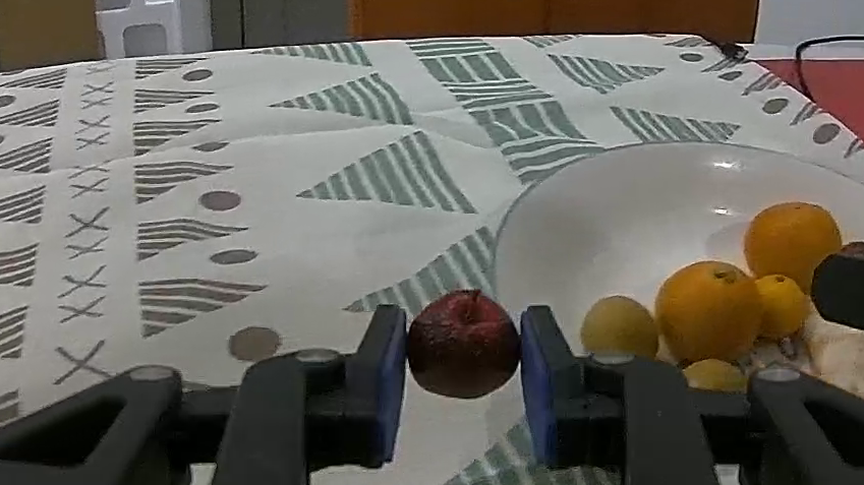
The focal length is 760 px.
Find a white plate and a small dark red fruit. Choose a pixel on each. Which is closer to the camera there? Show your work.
White plate: at (618, 220), depth ~ 30.6 cm
Small dark red fruit: at (460, 344), depth ~ 14.2 cm
Compare the depths: 14.2 < 30.6
Closer: small dark red fruit
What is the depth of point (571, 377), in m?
0.107
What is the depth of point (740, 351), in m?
0.251
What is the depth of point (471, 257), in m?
0.308
